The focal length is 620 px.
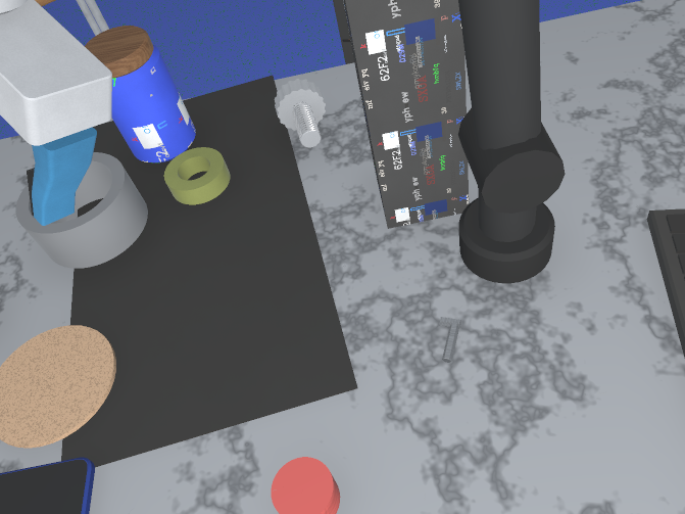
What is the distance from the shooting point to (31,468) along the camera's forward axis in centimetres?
43.5

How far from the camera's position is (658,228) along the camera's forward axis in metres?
0.460

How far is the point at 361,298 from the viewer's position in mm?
487

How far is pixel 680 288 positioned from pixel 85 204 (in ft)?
1.727

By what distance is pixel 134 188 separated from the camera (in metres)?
0.571

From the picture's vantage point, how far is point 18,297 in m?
0.554

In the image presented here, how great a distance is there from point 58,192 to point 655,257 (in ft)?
1.336

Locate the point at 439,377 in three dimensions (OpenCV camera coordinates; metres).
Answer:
(0.068, 0.085, 0.432)

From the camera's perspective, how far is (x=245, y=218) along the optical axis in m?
0.563

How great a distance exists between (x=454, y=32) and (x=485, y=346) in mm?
214

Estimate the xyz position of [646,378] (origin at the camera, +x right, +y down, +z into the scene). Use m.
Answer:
(0.202, 0.081, 0.404)

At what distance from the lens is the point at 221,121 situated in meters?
0.660

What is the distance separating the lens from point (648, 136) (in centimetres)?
54.0

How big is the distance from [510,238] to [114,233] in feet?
1.104

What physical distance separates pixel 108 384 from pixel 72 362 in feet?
0.139

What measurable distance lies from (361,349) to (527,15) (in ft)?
0.823

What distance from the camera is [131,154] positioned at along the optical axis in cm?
65.1

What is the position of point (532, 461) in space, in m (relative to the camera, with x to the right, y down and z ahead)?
(0.120, 0.129, 0.385)
